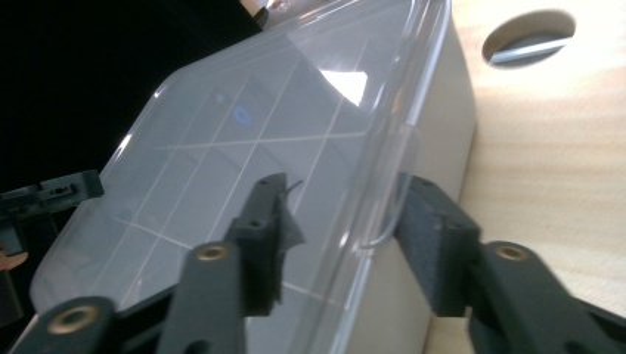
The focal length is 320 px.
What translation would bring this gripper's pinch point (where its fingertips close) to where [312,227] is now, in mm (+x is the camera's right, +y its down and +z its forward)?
(-9, 20, 51)

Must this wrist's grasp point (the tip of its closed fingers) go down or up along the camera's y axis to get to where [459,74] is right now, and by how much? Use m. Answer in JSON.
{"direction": "up", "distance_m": 0.060}

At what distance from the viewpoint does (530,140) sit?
0.174 metres

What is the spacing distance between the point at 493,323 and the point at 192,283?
0.061 metres

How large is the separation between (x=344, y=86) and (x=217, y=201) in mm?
109

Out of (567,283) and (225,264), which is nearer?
(225,264)

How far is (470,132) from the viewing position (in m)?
0.183

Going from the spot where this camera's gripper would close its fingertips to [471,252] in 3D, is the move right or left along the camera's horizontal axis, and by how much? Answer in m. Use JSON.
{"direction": "right", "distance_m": 0.028}

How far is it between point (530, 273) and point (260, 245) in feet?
0.188

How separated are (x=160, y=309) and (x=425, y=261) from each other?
0.207ft

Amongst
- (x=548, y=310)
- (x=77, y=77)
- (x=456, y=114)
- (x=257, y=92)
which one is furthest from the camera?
(x=77, y=77)

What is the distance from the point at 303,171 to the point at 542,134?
131 millimetres

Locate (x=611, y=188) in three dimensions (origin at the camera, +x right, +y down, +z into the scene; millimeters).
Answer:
(135, 5, 143)

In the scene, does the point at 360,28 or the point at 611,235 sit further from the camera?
the point at 360,28

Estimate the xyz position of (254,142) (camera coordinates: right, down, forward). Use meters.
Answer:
(-0.039, -0.023, 0.219)

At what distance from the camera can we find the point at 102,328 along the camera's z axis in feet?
0.183

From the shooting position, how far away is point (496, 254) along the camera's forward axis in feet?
0.232

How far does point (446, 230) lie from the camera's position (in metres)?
0.074

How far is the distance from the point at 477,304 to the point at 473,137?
0.147 meters

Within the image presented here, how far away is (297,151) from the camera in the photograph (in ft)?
0.643

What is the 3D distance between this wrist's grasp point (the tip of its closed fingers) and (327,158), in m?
0.072

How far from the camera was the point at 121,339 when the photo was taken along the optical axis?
0.063 m

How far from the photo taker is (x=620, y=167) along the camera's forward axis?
14.5cm

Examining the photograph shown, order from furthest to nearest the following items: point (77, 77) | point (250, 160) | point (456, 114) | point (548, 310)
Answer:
point (77, 77) > point (250, 160) > point (456, 114) > point (548, 310)

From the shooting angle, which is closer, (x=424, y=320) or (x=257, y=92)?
(x=424, y=320)

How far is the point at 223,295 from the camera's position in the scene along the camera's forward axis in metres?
0.059

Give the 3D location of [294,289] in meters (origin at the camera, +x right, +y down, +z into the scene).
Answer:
(-0.008, 0.050, 0.142)
